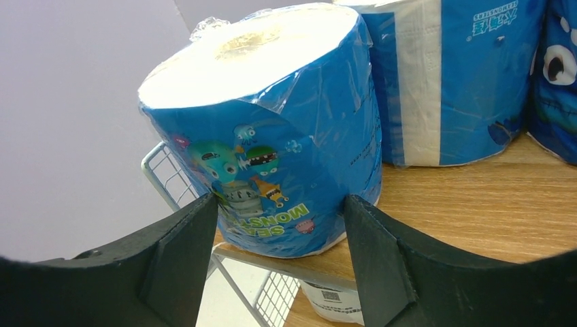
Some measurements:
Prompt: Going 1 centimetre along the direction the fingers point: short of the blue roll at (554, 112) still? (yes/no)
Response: yes

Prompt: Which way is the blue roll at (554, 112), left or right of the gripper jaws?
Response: right

